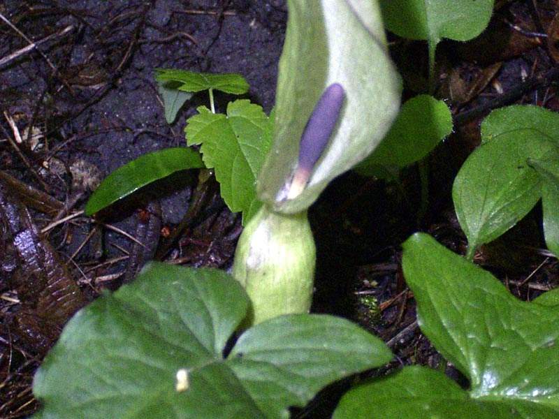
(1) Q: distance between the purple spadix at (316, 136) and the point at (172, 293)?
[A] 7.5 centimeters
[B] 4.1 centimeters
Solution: A
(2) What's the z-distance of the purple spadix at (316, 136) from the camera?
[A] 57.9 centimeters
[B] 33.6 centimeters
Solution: B
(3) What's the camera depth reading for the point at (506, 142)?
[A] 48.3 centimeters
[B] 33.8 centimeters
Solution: A
